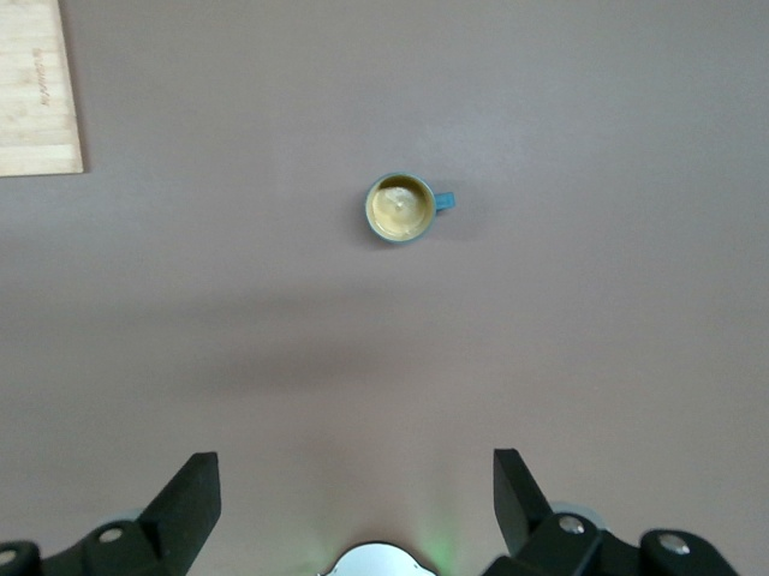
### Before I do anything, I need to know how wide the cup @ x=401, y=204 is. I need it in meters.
Around 0.088 meters.

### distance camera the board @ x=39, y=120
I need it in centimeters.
Around 60.8 centimeters.

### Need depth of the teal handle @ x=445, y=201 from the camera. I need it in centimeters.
Around 59.9 centimeters.

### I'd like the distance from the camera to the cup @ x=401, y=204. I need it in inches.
Around 24.0 inches.

